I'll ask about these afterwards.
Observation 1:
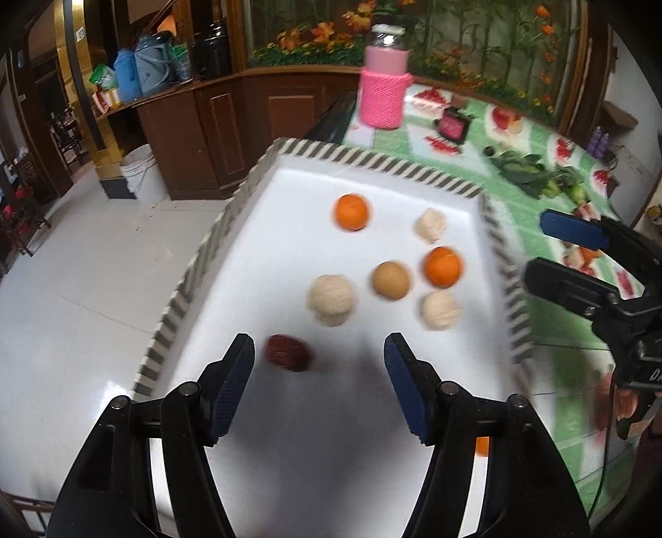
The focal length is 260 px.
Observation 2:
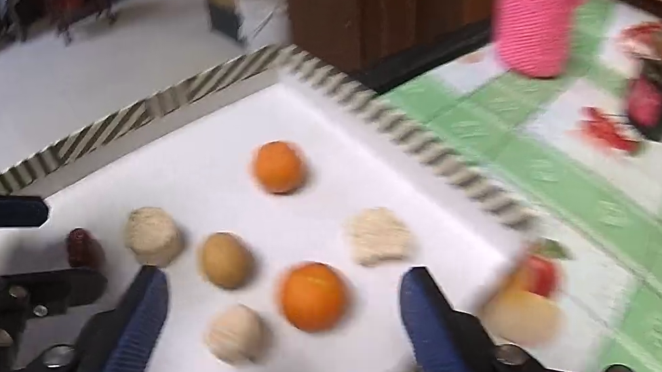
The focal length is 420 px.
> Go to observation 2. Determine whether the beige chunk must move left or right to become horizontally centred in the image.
right
